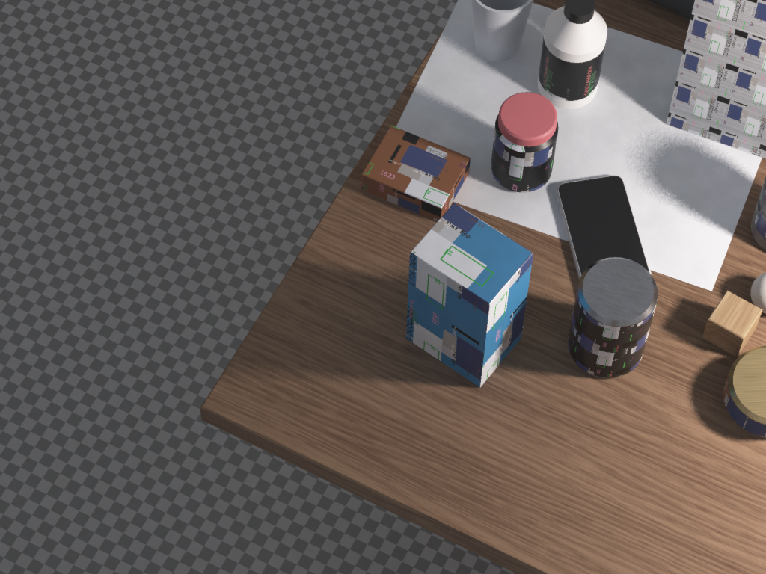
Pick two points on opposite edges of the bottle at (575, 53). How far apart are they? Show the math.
Real span ≈ 6.2 cm
Opposite edges: (541, 49), (602, 57)
Span in the image = √((602 − 541)² + (57 − 49)²) = 62 px
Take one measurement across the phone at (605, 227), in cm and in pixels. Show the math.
Real span ≈ 7.1 cm
Opposite edges: (568, 238), (635, 220)
Span in the image = √((635 − 568)² + (238 − 220)²) = 69 px
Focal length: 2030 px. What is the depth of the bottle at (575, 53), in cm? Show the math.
Depth = focal length × real span / span in the image = 2030 × 6.2 / 62 = 203.0 cm
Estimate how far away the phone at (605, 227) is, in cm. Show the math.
Depth = focal length × real span / span in the image = 2030 × 7.1 / 69 = 208.9 cm
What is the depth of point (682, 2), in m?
2.148
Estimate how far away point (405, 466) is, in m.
1.898
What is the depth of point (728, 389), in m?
1.909
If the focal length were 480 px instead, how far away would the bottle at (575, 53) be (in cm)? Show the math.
Depth = focal length × real span / span in the image = 480 × 6.2 / 62 = 48.0 cm
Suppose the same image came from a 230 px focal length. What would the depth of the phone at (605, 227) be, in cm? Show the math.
Depth = focal length × real span / span in the image = 230 × 7.1 / 69 = 23.7 cm
